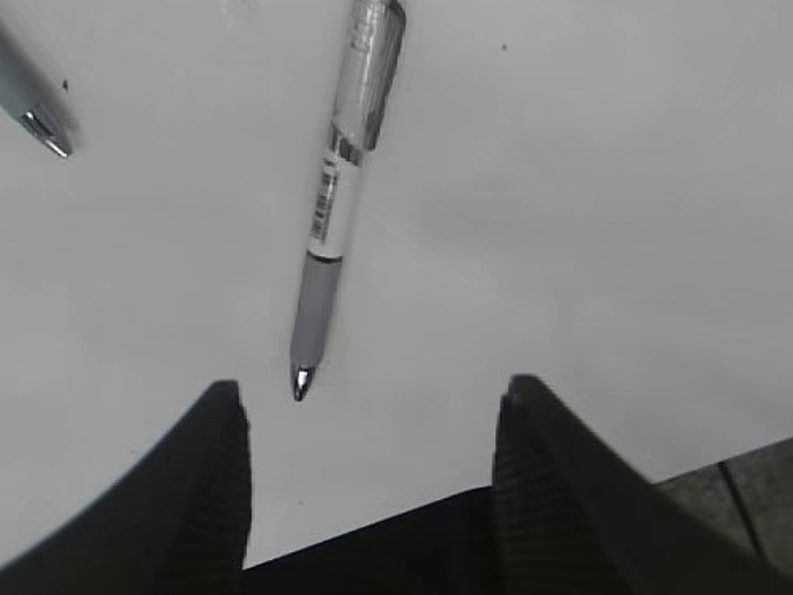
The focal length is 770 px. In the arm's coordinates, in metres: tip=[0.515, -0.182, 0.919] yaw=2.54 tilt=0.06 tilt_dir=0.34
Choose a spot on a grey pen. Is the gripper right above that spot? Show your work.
Grey pen: at (377, 15)
Where the gripper would land: (374, 135)
Error right in the image ~ 0.001 m
Error up in the image ~ 0.034 m
Image right, in the arm's axes = (cos(yaw), sin(yaw)) = (cos(2.54), sin(2.54)) = (-0.824, 0.566)
Image up, in the arm's axes = (-sin(yaw), cos(yaw)) = (-0.566, -0.824)
Move = error right * image right + error up * image up = 0.001 * (-0.824, 0.566) + 0.034 * (-0.566, -0.824) = (-0.020, -0.027) m
Target = tip + move = (0.515, -0.182) + (-0.020, -0.027) = (0.495, -0.209) m
Distance to move = sqrt((-0.020)**2 + (-0.027)**2) = 0.034 m
Lined up (within 0.02 m)? 0.034 >= 0.02, so no
